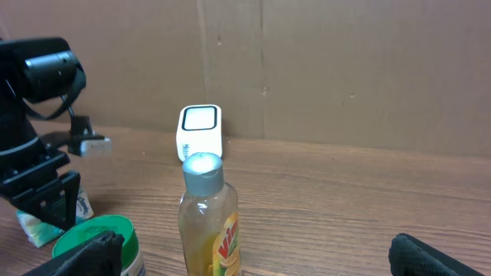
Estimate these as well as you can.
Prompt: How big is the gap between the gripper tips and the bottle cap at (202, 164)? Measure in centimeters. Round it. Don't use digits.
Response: twelve centimetres

